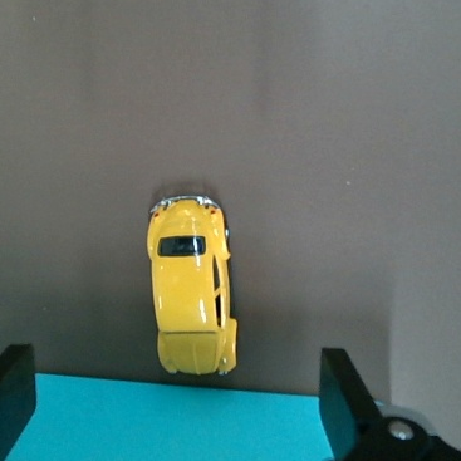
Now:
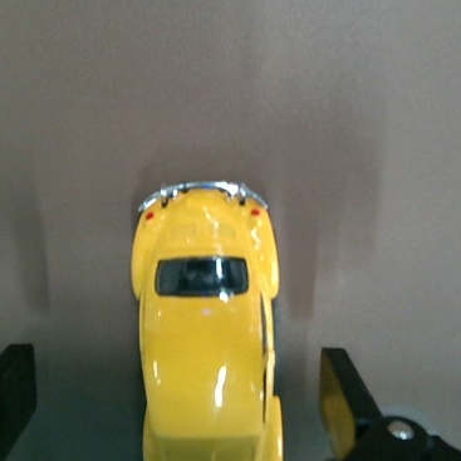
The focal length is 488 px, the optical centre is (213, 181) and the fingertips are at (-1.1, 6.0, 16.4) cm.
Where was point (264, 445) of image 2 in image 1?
[222, 343]
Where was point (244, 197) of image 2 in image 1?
[207, 204]
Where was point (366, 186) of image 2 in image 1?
[281, 196]
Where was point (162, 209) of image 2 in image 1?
[163, 211]
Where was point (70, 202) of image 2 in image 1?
[113, 209]
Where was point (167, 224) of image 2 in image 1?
[165, 219]
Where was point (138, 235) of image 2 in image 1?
[151, 225]
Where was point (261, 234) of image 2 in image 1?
[216, 223]
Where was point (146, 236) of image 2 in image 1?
[154, 226]
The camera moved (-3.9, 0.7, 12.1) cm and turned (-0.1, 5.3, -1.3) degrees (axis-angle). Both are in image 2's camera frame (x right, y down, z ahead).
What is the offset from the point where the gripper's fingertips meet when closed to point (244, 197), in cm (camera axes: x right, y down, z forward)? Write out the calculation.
Same point in image 1: (207, 204)
Lens distortion: small
With the camera's turn undone = (207, 204) rotated by (0.1, -5.3, 1.3) degrees = (161, 203)
Disparity in x = 161 - 244 = -83 px
Pixels from centre = 161 - 213 = -52 px
Depth = (focal length * move right - pixels from centre * move ahead) / disparity = (488 * (-3.9) - (-52) * 12.1) / (-83) = (-1903.2 - (-629.2)) / (-83) = -1274 / (-83) = 15.3 cm
Right of the camera = (x - centre x) * depth / focal length = (244 - 213) * 15.3 / 488 = 1.0 cm
Down from the camera = (y - centre y) * depth / focal length = (197 - 181) * 15.3 / 488 = 0.5 cm
From the fingertips = (right, down, depth) - fingertips = (1.0, 0.5, 15.3) - (-1.1, 6.0, 16.4) = (2.1, -5.5, -1.1) cm
If I closed now, would that point be between the fingertips? no
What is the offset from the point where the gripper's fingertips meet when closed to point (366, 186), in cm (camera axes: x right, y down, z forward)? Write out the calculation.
Same point in image 1: (281, 196)
Lens distortion: small
With the camera's turn undone = (281, 196) rotated by (0.1, -5.3, 1.3) degrees = (235, 196)
Disparity in x = 235 - 366 = -131 px
Pixels from centre = 235 - 213 = 22 px
Depth = (focal length * move right - pixels from centre * move ahead) / disparity = (488 * (-3.9) - 22 * 12.1) / (-131) = (-1903.2 - 266.2) / (-131) = -2169.4 / (-131) = 16.6 cm
Right of the camera = (x - centre x) * depth / focal length = (366 - 213) * 16.6 / 488 = 5.2 cm
Down from the camera = (y - centre y) * depth / focal length = (186 - 181) * 16.6 / 488 = 0.2 cm
From the fingertips = (right, down, depth) - fingertips = (5.2, 0.2, 16.6) - (-1.1, 6.0, 16.4) = (6.3, -5.8, 0.2) cm
If I closed now, would that point be between the fingertips? no
